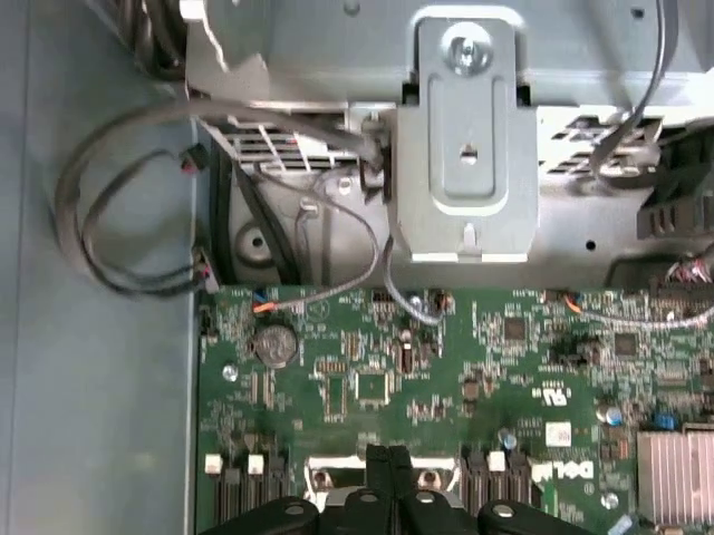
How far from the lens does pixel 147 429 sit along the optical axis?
0.582ft

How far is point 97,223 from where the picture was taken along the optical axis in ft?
0.408

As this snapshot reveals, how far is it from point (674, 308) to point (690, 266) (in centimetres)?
2.3

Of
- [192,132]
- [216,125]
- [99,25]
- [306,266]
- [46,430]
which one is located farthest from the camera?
[306,266]

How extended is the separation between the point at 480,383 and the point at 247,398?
0.120 metres

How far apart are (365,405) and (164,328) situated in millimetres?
104

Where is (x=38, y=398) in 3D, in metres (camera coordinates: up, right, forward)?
(-0.033, -0.083, 0.113)

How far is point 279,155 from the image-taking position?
21.0 cm

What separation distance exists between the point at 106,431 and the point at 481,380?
0.552ft

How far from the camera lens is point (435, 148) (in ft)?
0.486

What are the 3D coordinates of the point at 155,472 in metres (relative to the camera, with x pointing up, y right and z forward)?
(-0.084, -0.085, 0.183)

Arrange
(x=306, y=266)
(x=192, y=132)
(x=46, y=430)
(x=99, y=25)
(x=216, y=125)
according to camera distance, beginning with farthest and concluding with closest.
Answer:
(x=306, y=266)
(x=192, y=132)
(x=216, y=125)
(x=99, y=25)
(x=46, y=430)

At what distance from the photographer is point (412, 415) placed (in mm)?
226

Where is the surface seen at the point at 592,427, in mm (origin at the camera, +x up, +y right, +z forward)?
(-80, 122, 226)

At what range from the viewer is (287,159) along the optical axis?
21.8 cm

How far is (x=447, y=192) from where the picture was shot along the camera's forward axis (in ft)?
0.484

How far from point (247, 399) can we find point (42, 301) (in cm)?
12.7

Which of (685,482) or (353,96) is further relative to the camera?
(685,482)

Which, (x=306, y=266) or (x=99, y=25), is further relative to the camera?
(x=306, y=266)

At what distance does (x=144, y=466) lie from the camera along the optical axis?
0.174m

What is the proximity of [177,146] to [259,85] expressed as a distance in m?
0.064

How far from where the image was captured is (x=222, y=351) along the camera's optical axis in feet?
0.744

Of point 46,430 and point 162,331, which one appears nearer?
point 46,430
